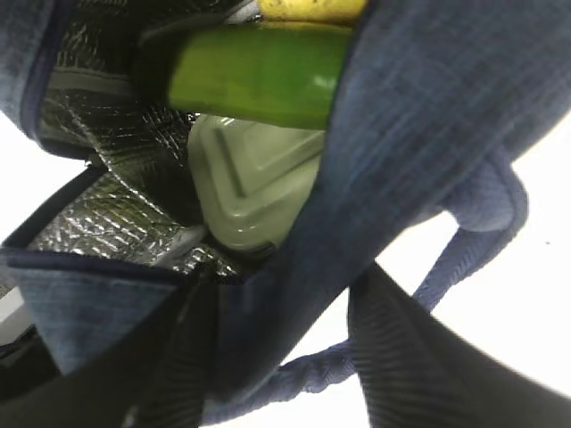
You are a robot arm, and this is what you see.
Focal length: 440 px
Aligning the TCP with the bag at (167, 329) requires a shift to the left.
